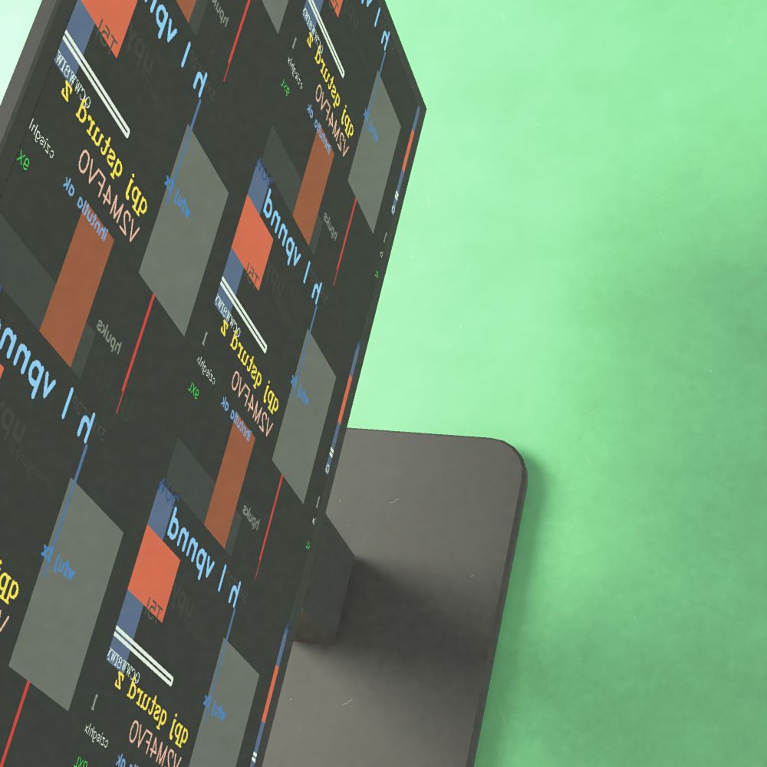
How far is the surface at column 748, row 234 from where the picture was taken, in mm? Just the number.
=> 987
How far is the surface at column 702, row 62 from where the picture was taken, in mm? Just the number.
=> 1061
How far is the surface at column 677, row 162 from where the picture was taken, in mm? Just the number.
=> 1027
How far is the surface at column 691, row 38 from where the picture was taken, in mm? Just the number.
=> 1073
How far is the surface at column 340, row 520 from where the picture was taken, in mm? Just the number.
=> 953
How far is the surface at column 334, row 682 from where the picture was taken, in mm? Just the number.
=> 903
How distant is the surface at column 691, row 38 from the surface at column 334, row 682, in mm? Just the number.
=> 483
